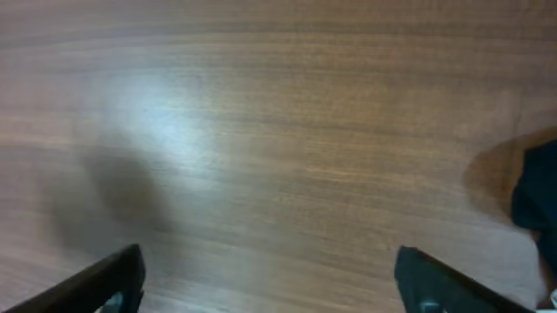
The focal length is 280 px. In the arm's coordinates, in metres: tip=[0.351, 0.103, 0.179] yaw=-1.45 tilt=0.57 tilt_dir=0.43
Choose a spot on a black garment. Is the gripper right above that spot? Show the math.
Black garment: at (534, 194)
Going straight down, the gripper lands at: (314, 211)
Error right in the picture ≈ 0.165 m
Error up in the picture ≈ 0.019 m
Picture right, in the arm's axes = (cos(yaw), sin(yaw)) = (cos(-1.45), sin(-1.45)) = (0.121, -0.993)
Picture up, in the arm's axes = (-sin(yaw), cos(yaw)) = (0.993, 0.121)
Move = error right × picture right + error up × picture up = 0.165 × (0.121, -0.993) + 0.019 × (0.993, 0.121) = (0.039, -0.162) m
New position = tip + move = (0.351, 0.103) + (0.039, -0.162) = (0.390, -0.059) m
Distance to move = √(0.039² + (-0.162)²) = 0.167 m
Lined up (within 0.02 m)? 0.167 ≥ 0.02, so no
